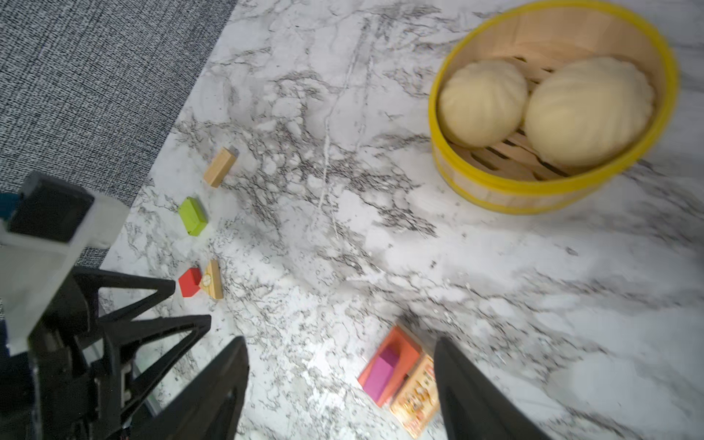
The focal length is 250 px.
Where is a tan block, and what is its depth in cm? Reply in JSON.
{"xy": [220, 168], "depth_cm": 40.3}
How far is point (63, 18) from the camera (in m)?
0.395
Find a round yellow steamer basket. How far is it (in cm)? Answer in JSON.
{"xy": [495, 198], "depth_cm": 22.0}
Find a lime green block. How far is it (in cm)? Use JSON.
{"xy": [193, 216], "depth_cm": 40.2}
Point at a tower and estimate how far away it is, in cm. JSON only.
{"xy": [403, 371], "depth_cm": 22.0}
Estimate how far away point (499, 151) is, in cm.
23.4
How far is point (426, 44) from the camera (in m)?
0.320
